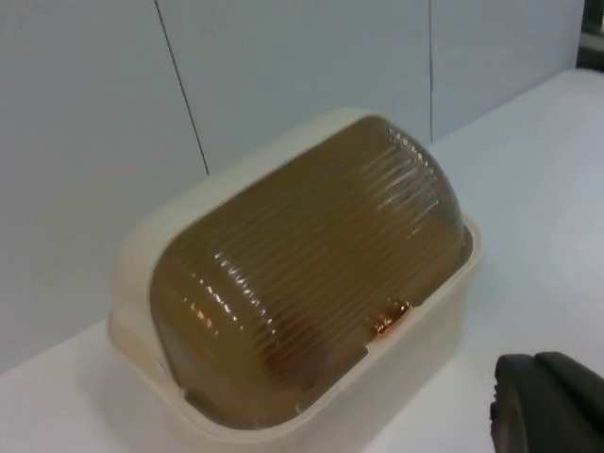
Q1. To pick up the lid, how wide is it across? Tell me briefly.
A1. Around 16.8 cm across.

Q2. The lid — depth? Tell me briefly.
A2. Around 44.4 cm.

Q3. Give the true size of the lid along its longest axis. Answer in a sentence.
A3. It measures roughly 30.1 cm.

